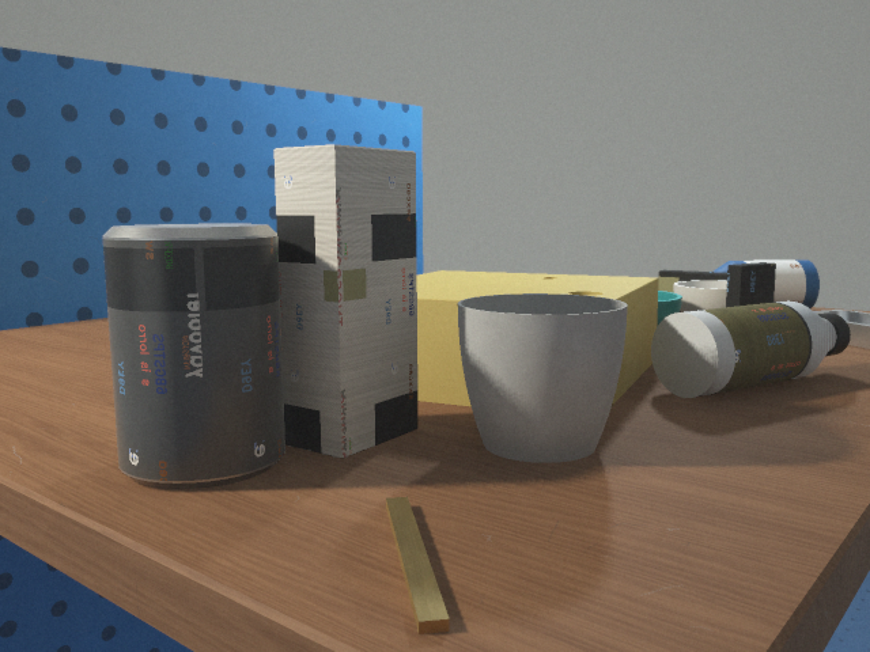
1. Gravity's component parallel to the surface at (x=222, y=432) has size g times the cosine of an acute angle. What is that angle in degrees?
0
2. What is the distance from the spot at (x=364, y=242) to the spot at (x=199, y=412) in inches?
4
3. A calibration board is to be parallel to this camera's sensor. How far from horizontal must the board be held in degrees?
81
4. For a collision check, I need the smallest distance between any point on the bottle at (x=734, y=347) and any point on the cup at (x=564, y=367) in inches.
4
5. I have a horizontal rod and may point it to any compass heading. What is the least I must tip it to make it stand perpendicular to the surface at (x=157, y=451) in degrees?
0
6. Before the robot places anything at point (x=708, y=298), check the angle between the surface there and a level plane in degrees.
83
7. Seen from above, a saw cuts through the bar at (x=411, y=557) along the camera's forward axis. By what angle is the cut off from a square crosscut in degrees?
81
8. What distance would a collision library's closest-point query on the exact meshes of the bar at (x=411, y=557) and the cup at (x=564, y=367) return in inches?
3
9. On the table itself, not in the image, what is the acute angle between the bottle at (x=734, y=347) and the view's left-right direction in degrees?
30
